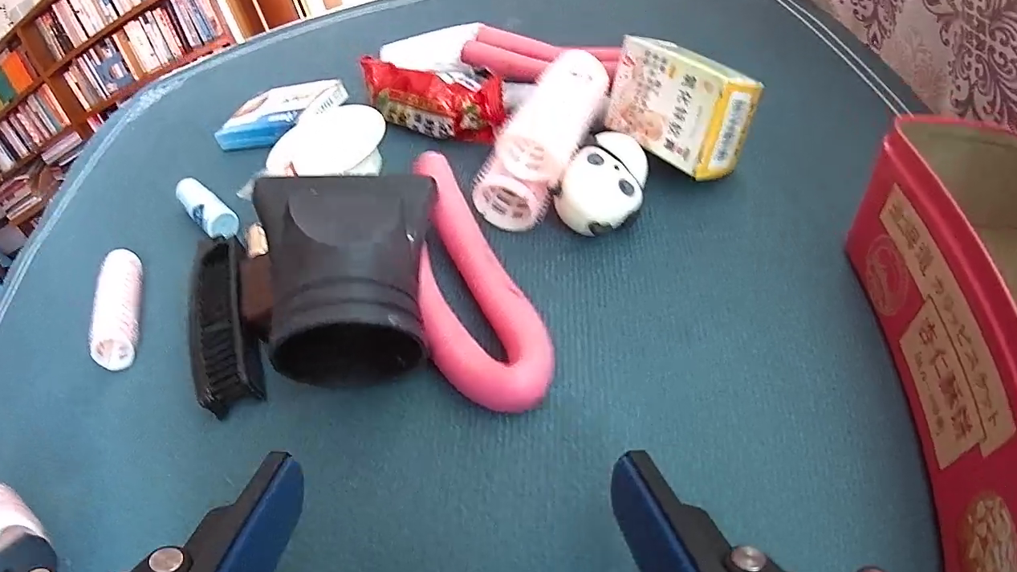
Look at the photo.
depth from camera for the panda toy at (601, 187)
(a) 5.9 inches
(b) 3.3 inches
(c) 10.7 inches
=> (a)
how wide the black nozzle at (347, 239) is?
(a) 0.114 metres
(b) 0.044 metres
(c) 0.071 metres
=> (b)
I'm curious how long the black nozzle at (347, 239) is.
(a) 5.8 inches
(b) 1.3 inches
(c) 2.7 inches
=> (c)
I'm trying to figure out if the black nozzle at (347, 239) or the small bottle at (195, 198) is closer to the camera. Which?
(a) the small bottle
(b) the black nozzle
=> (b)
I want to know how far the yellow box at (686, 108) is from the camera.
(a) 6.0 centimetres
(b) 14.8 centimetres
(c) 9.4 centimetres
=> (b)
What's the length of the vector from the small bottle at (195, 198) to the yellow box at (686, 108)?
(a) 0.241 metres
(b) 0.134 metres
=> (a)
